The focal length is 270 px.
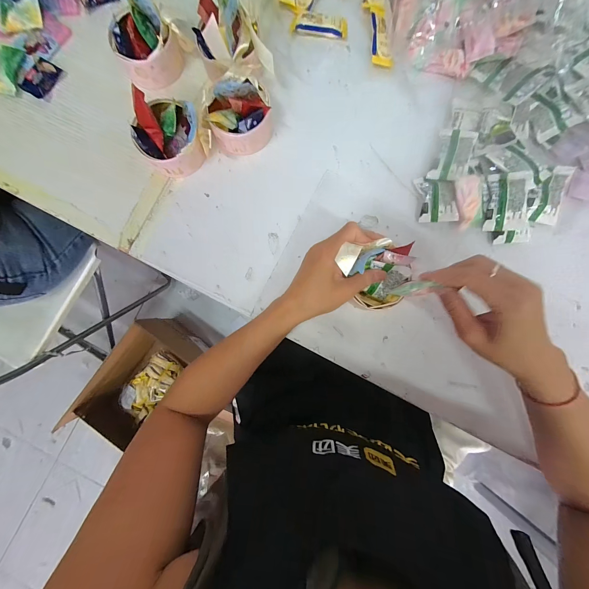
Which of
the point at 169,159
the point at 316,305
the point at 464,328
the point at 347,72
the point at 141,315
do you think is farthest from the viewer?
the point at 141,315

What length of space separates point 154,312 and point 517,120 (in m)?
1.21

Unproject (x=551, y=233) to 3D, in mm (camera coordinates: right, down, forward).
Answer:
(345, -82, 358)

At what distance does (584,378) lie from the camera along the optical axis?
13.76 inches

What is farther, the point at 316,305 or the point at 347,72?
the point at 347,72

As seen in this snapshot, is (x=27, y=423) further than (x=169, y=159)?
Yes

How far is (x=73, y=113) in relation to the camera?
0.39 meters

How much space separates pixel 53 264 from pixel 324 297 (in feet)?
2.24

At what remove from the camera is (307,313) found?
0.30 meters

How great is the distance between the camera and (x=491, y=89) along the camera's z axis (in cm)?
36.1

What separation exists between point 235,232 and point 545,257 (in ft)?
1.39

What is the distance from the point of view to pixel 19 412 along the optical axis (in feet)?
3.91

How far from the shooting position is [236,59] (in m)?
0.34

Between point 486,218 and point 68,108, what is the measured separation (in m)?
0.61

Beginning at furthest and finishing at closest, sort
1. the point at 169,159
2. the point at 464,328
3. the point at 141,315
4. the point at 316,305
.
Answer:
the point at 141,315 → the point at 169,159 → the point at 316,305 → the point at 464,328

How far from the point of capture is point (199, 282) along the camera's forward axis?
14.37 inches

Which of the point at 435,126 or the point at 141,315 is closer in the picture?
the point at 435,126

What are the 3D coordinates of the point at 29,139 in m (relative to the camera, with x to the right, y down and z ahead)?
(-0.387, -0.226, 0.389)

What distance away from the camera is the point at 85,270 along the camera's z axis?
2.298ft

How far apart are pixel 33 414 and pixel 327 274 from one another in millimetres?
1593

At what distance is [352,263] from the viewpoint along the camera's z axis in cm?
26.7

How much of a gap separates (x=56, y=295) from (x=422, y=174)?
0.89 m

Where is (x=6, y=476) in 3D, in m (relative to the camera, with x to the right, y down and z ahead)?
(-1.307, 0.827, 1.211)
